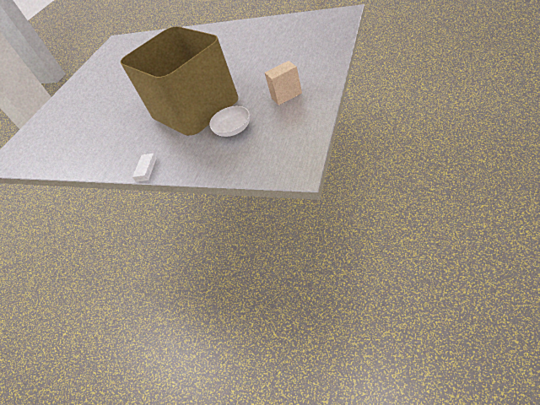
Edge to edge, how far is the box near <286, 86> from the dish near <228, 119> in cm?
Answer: 9.1 cm.
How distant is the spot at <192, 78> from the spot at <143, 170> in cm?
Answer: 28.0 cm.
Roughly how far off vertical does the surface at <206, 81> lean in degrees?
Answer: 0 degrees.
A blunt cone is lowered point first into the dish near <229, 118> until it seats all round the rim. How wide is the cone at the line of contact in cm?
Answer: 11.4 cm.
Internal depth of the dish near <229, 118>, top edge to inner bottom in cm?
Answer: 2.4 cm.
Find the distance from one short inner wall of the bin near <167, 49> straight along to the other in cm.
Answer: 24.1 cm.
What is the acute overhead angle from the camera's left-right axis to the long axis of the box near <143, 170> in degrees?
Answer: 86 degrees.
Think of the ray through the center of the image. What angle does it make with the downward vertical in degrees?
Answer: 43 degrees.
